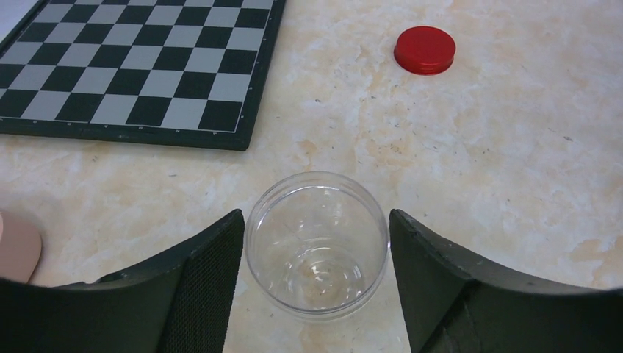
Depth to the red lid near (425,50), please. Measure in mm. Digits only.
337
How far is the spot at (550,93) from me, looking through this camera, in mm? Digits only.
317
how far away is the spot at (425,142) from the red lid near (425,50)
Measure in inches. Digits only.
4.4
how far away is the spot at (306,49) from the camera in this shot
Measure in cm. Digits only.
36.3
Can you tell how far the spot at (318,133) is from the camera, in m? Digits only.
0.305
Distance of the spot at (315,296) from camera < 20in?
Yes
